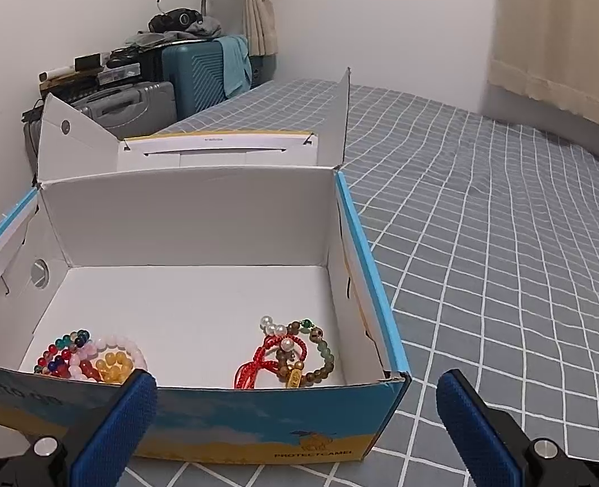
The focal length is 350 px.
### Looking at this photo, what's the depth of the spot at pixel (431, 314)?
Around 33.6 centimeters.

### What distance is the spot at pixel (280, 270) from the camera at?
Around 38.5 centimeters.

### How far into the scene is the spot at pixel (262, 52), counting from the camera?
Around 121.1 centimeters.

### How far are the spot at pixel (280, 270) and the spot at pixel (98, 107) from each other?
Around 76.1 centimeters.

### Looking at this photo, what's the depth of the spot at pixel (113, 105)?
Around 81.5 centimeters.

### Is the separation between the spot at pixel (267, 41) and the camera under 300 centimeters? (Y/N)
Y.

